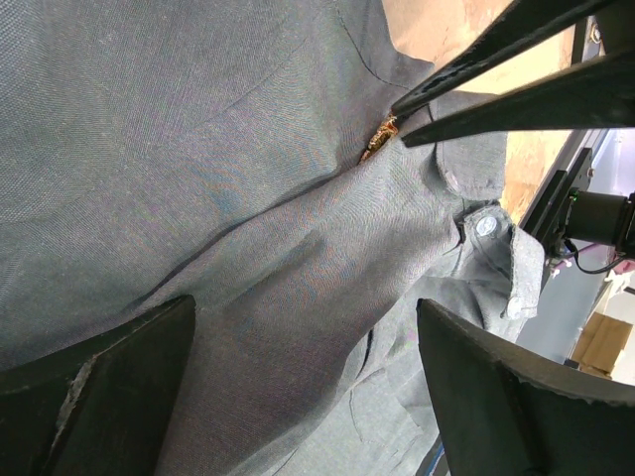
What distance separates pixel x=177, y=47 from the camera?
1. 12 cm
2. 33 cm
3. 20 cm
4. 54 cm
1. 12 cm
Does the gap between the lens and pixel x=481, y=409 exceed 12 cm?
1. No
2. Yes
1. No
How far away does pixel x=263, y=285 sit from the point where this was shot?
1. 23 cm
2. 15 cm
2. 15 cm
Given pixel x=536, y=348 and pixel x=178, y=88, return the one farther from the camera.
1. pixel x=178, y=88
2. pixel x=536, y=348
2. pixel x=536, y=348
